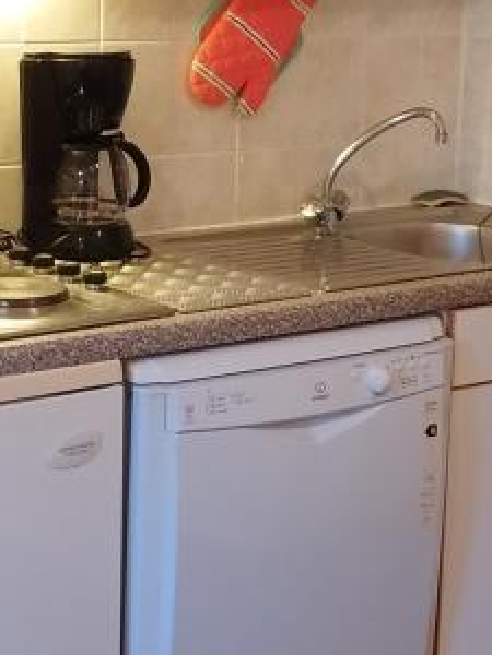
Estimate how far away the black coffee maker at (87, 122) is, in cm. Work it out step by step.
Endpoints: (85, 52), (84, 261)
Actual size: about 32.2 cm
Apparent size = sqrt((85 - 84)^2 + (261 - 52)^2) = 209 px
Focal length: about 1580 px
Depth = focal length * actual size / apparent size = 1580 * 32.2 / 209 = 243.4 cm
